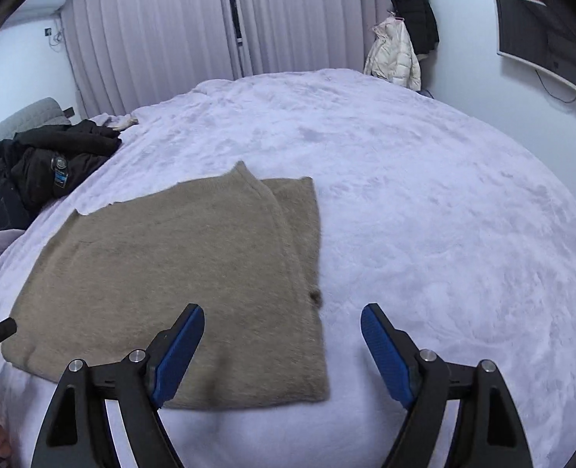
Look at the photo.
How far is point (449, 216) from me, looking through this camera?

21.1 centimetres

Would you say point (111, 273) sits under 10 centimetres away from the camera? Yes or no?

no

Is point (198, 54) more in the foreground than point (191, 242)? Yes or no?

no

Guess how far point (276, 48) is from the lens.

128.4 centimetres

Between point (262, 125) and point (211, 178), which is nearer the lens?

point (211, 178)

